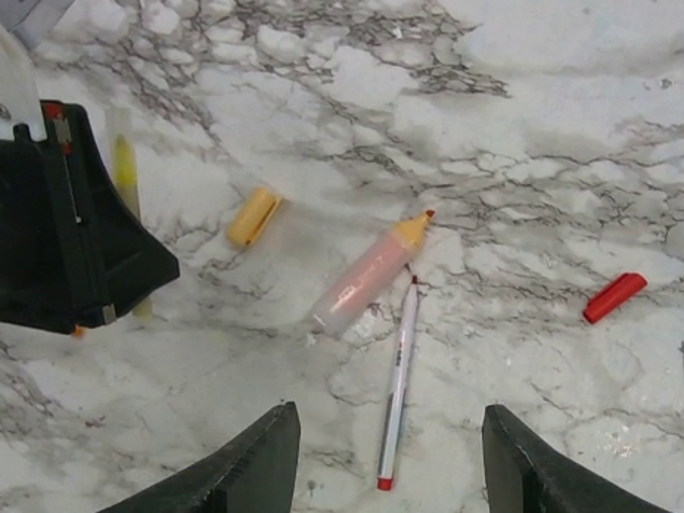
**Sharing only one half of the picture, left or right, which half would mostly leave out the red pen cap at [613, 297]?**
left

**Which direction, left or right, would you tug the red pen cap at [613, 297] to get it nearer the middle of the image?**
left

